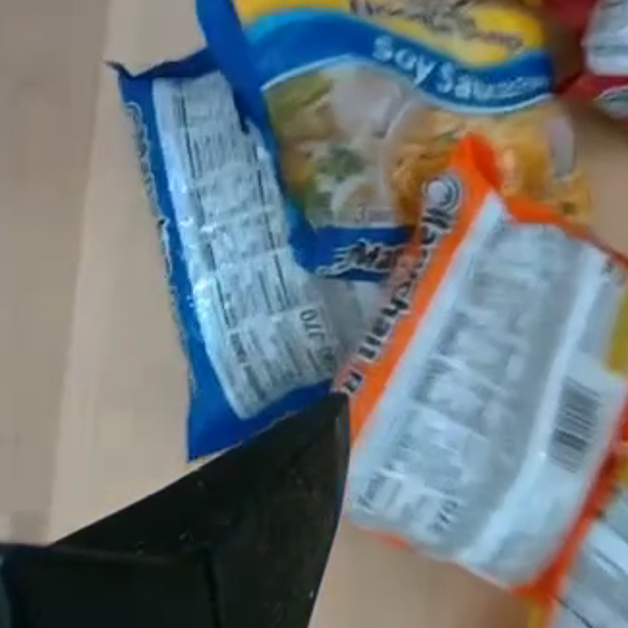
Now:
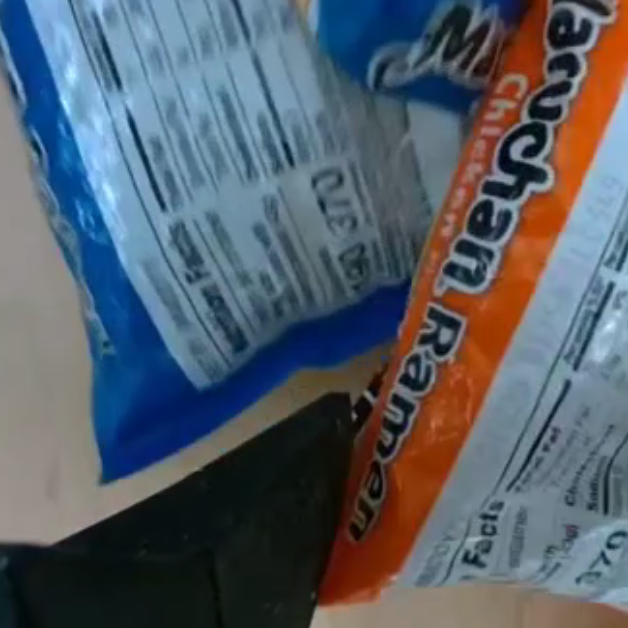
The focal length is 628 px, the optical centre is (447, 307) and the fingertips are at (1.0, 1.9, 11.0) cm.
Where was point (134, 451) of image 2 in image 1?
[207, 446]
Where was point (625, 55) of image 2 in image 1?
[452, 248]
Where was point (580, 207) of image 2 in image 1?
[424, 322]
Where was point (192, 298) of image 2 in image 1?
[239, 371]
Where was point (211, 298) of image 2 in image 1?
[248, 372]
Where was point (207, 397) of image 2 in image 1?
[244, 422]
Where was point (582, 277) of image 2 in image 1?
[424, 357]
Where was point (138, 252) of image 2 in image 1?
[215, 347]
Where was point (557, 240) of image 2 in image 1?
[411, 338]
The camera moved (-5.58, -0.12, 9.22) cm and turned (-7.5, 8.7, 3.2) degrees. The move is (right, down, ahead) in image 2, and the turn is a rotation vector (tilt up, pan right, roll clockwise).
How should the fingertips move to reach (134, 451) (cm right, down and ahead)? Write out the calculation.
Match in image 1: (207, 446)
Lens distortion: small
With the camera's turn undone = (207, 446) rotated by (7.5, -8.7, -3.2) degrees = (104, 385)
Shift in y = 385 − 451 = -66 px
Pixels from centre = 385 − 307 = 78 px
Depth = (focal length × move down − pixels from centre × move ahead) ÷ shift = (628 × (-0.12) − 78 × 9.22) ÷ (-66) = (-75.36 − 719.16) ÷ (-66) = -794.52 ÷ (-66) = 12.0 cm
Right of the camera = (x − centre x) × depth ÷ focal length = (134 − 447) × 12.0 ÷ 628 = -6.0 cm
Down from the camera = (y − centre y) × depth ÷ focal length = (451 − 307) × 12.0 ÷ 628 = 2.8 cm
Offset = (right, down, depth) − fingertips = (-6.0, 2.8, 12.0) − (1.0, 1.9, 11.0) = (-7.0, 0.9, 1.0) cm
Between the fingers? no
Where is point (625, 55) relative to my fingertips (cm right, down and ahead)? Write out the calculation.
Match in image 1: (452, 248)
Lens distortion: small
With the camera's turn undone = (452, 248) rotated by (7.5, -8.7, -3.2) degrees = (349, 165)
Shift in x = 349 − 625 = -276 px
Pixels from centre = 349 − 447 = -98 px
Depth = (focal length × move right − pixels from centre × move ahead) ÷ shift = (628 × (-5.58) − (-98) × 9.22) ÷ (-276) = (-3504.24 − (-903.56)) ÷ (-276) = -2600.68 ÷ (-276) = 9.4 cm
Right of the camera = (x − centre x) × depth ÷ focal length = (625 − 447) × 9.4 ÷ 628 = 2.7 cm
Down from the camera = (y − centre y) × depth ÷ focal length = (55 − 307) × 9.4 ÷ 628 = -3.8 cm
Offset = (right, down, depth) − fingertips = (2.7, -3.8, 9.4) − (1.0, 1.9, 11.0) = (1.7, -5.7, -1.6) cm
Between the fingers? no
